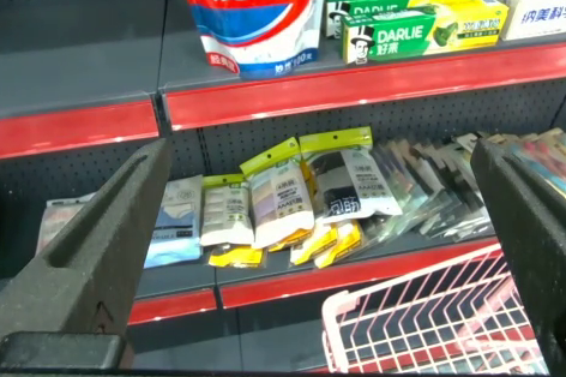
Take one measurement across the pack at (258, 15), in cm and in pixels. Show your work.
Real size ≈ 13.1 cm
Edges: (192, 15), (321, 15)
Apparent size = 321 - 192 = 129 px
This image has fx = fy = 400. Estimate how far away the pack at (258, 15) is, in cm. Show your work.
Distance = focal length * real size / apparent size = 400 * 13.1 / 129 = 40.6 cm
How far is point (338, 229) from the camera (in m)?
0.741
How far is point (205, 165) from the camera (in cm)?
89.7
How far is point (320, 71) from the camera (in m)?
0.437
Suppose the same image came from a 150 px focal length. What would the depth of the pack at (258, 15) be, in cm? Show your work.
Distance = focal length * real size / apparent size = 150 * 13.1 / 129 = 15.2 cm
